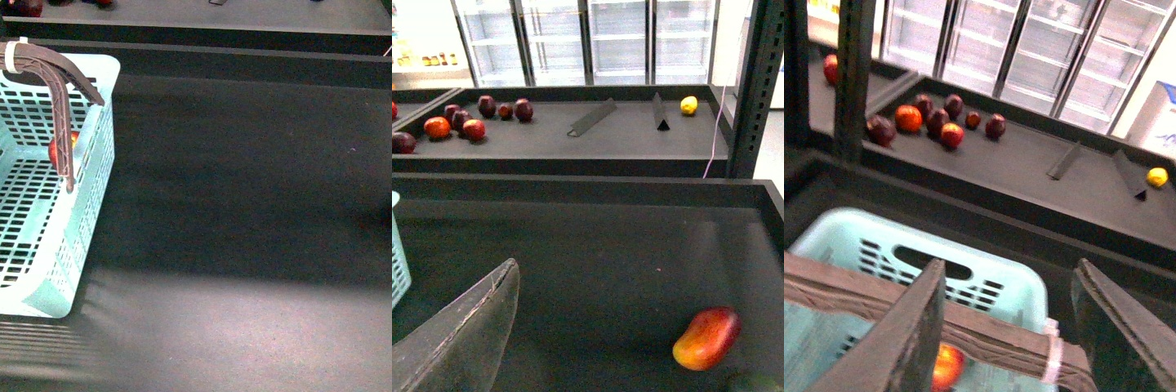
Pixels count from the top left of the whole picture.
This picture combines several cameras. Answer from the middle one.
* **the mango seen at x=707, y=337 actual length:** 0.114 m.
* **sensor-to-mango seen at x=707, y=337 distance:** 0.460 m.
